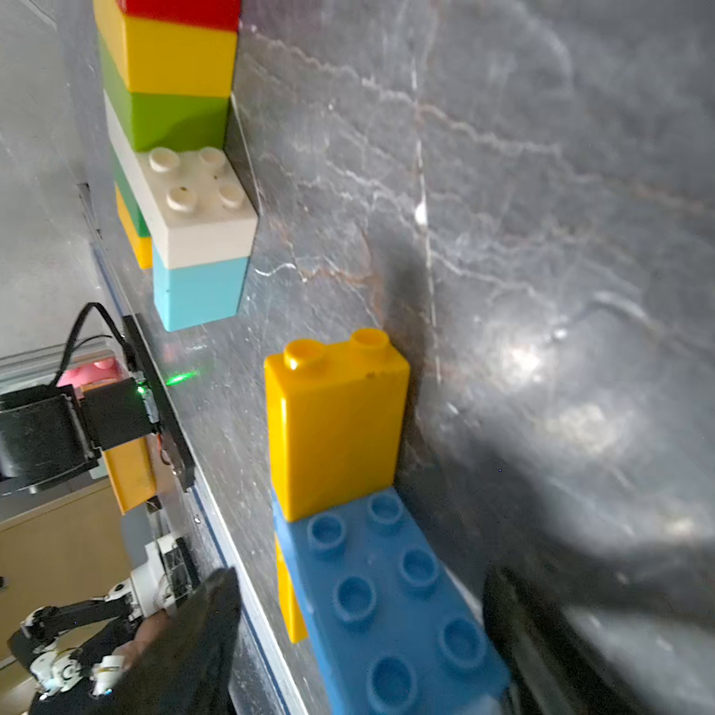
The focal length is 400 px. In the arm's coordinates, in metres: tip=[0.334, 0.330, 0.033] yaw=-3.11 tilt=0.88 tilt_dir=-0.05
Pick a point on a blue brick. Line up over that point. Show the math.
Blue brick: at (410, 569)
Spot straight below the gripper: (369, 586)
Offset right in the image ≈ 0.005 m
Offset up in the image ≈ 0.004 m
Image right, in the arm's axes = (cos(yaw), sin(yaw)) = (cos(-3.11), sin(-3.11)) = (-1.000, -0.032)
Image up, in the arm's axes = (-sin(yaw), cos(yaw)) = (0.032, -1.000)
Move = offset right × image right + offset up × image up = 0.005 × (-1.000, -0.032) + 0.004 × (0.032, -1.000) = (-0.005, -0.004) m
New position = tip + move = (0.334, 0.330) + (-0.005, -0.004) = (0.329, 0.326) m
Distance to move = √((-0.005)² + (-0.004)²) = 0.006 m
Lined up before moving (within 0.02 m)? 0.006 < 0.02, so yes
